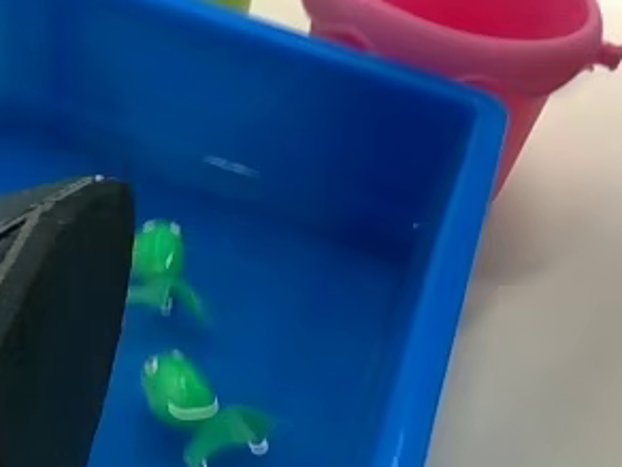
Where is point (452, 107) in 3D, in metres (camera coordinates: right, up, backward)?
(0.041, 0.036, -0.238)

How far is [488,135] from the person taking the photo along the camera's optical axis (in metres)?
0.221

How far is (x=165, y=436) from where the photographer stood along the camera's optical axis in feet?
0.637

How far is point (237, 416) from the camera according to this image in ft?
0.649

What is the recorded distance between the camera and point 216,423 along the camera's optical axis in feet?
0.639

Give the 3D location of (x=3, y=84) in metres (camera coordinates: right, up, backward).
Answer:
(-0.101, 0.049, -0.280)

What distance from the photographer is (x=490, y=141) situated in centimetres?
21.8

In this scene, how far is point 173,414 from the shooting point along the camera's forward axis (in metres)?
0.191

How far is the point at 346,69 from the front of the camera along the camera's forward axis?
0.801ft

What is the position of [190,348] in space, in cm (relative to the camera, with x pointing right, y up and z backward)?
(-3.1, -3.0, -22.1)

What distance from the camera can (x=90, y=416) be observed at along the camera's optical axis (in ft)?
0.277

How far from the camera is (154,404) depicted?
19.4 cm
